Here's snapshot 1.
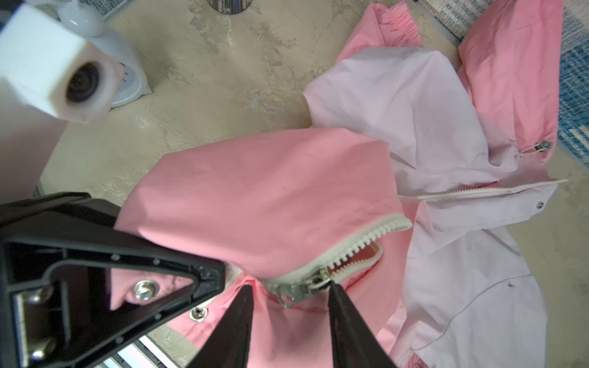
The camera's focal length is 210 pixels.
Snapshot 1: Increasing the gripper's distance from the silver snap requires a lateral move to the right.
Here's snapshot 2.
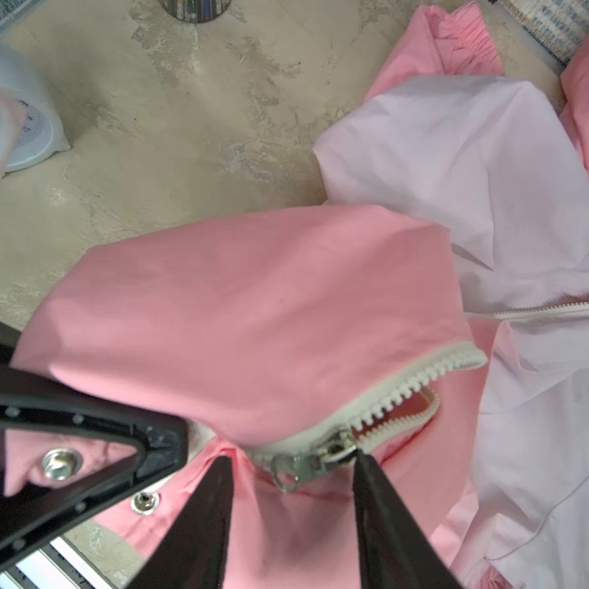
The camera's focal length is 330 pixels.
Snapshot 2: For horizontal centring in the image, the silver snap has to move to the right.
